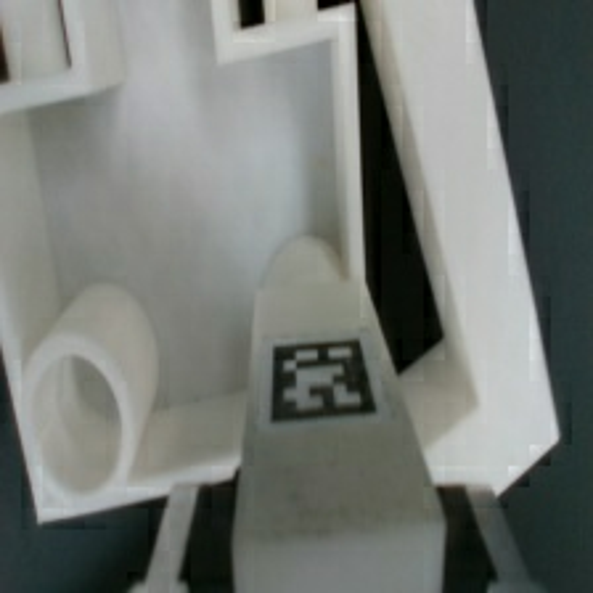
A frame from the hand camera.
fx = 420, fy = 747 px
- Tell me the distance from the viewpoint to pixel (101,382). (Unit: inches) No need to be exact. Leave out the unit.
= 6
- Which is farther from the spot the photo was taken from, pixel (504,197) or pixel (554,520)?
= pixel (554,520)
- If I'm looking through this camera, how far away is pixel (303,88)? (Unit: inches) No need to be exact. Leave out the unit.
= 5
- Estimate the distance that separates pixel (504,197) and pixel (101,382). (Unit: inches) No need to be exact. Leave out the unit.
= 5
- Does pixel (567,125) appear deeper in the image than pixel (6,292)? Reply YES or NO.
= YES
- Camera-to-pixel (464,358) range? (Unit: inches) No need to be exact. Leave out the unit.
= 5
